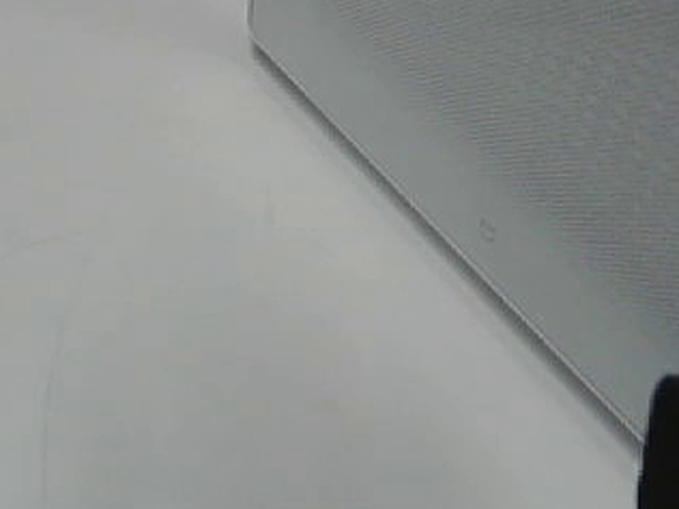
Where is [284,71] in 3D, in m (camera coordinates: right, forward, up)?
(-0.027, 0.513, 0.089)

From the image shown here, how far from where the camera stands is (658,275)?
1.184 ft

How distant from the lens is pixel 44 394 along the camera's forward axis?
15.50 inches

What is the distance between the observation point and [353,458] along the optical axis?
0.393 m

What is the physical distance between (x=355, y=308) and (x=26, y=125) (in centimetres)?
17.8

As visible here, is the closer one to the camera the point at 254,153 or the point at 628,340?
the point at 628,340

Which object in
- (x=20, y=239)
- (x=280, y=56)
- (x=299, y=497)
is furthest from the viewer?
(x=280, y=56)

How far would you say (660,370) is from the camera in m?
0.380

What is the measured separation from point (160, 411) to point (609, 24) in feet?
0.677

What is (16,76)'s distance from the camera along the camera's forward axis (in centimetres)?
50.3

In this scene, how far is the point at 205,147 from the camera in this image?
0.486m

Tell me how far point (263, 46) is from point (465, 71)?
0.494 feet

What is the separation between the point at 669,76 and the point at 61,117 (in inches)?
11.02

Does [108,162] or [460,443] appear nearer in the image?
[460,443]

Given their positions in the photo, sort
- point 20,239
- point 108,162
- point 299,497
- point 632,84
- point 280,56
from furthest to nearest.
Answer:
point 280,56
point 108,162
point 20,239
point 299,497
point 632,84

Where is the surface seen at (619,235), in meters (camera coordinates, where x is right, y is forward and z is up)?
(0.093, 0.368, 0.007)

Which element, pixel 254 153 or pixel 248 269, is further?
pixel 254 153

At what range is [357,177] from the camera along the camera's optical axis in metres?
0.484

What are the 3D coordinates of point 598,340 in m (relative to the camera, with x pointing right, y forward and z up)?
(0.094, 0.400, -0.031)

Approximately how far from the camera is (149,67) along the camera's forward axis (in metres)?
0.516

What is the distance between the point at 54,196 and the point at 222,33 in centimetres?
13.7

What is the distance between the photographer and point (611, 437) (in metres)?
0.413

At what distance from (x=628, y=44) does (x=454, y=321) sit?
14.6cm
